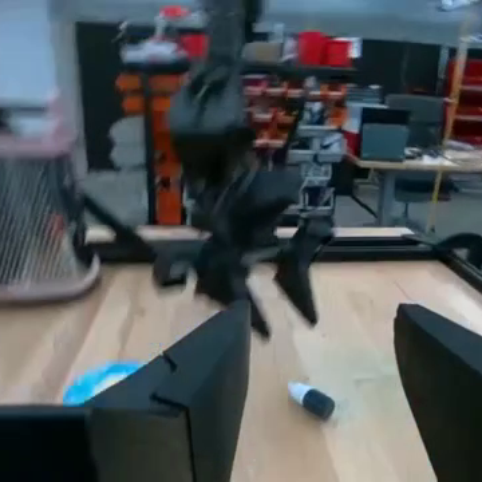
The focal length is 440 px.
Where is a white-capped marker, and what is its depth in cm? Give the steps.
Position in the image: (311, 399)
Opposite edges: (288, 384), (332, 413)
Span in pixels = sqrt((332 - 288)^2 + (413 - 384)^2) = 53 px
Physical span ≈ 4.9 cm
Depth = focal length * physical span / span in pixels = 440 * 4.9 / 53 = 40.7 cm
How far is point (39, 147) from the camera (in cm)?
49.7
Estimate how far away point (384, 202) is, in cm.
256.5
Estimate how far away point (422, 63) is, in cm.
397.0
